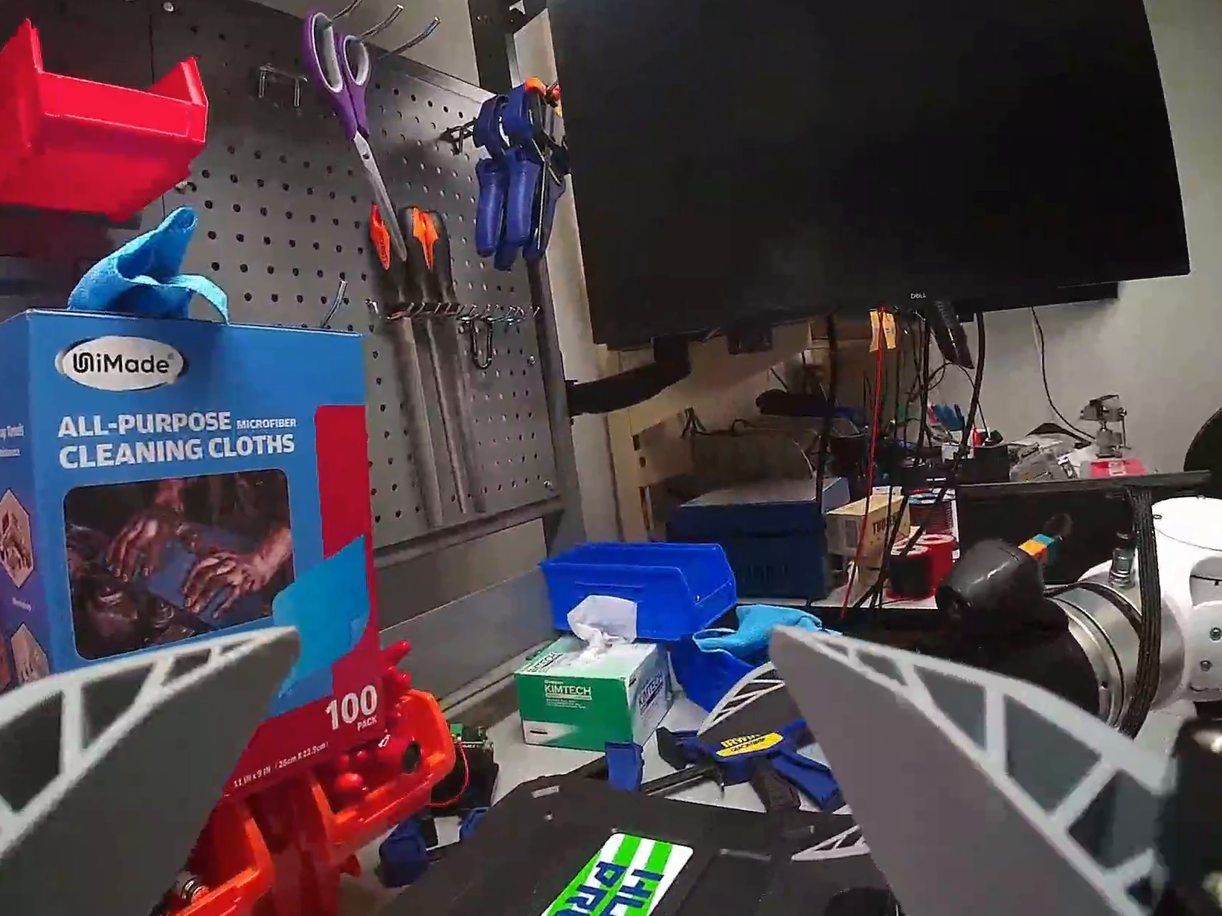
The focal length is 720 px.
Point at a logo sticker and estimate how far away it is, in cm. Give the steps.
Location: (113, 361)
Edges: (56, 363), (185, 363)
Size in the image = 185 − 56 = 129 px
Physical size ≈ 5.5 cm
Depth = focal length × physical size / size in the image = 720 × 5.5 / 129 = 30.7 cm
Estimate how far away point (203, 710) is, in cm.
8.5
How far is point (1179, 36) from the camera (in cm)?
163.7
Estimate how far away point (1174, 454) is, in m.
1.80
